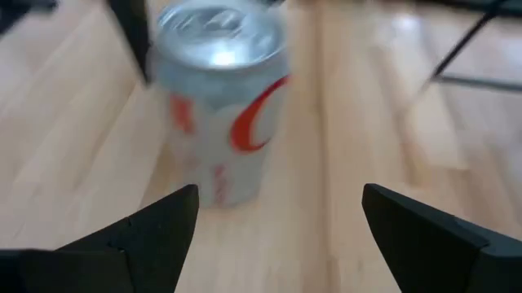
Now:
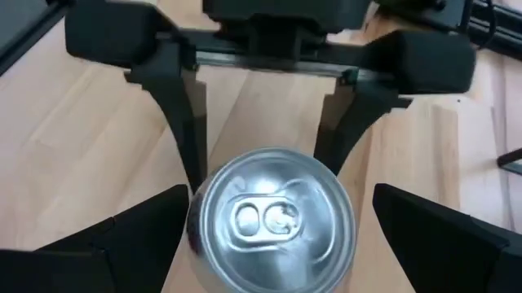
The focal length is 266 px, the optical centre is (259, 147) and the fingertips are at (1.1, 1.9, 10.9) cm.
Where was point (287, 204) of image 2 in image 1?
[234, 9]
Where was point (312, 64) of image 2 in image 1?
out of view
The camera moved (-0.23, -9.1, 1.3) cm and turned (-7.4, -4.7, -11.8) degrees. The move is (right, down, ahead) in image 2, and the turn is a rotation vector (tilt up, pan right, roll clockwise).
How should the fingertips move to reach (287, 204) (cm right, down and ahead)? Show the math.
Match in image 1: (234, 9)
Lens distortion: small
With the camera's turn undone = (234, 9) rotated by (7.4, 4.7, 11.8) degrees = (289, -38)
Parallax in y = -38 − 204 = -242 px
Pixels from centre = -38 − 147 = -185 px
Depth = (focal length × move down − pixels from centre × move ahead) ÷ parallax = (266 × (-9.1) − (-185) × 1.3) ÷ (-242) = (-2420.6 − (-240.5)) ÷ (-242) = -2180.1 ÷ (-242) = 9.0 cm
Right of the camera = (x − centre x) × depth ÷ focal length = (287 − 259) × 9.0 ÷ 266 = 0.9 cm
Down from the camera = (y − centre y) × depth ÷ focal length = (204 − 147) × 9.0 ÷ 266 = 1.9 cm
From the fingertips = (right, down, depth) − fingertips = (0.9, 1.9, 9.0) − (1.1, 1.9, 10.9) = (-0.2, 0.0, -1.9) cm
Between the fingers? yes
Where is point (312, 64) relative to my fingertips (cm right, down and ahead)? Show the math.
Match in image 1: out of view, so can't triangulate
Depth ≈ 13.9 cm
Right of the camera = (x − centre x) × depth ÷ focal length = (312 − 259) × 13.9 ÷ 266 = 2.8 cm
Down from the camera = (y − centre y) × depth ÷ focal length = (64 − 147) × 13.9 ÷ 266 = -4.3 cm
From the fingertips = (right, down, depth) − fingertips = (2.8, -4.3, 13.9) − (1.1, 1.9, 10.9) = (1.7, -6.2, 3.0) cm
Between the fingers? no
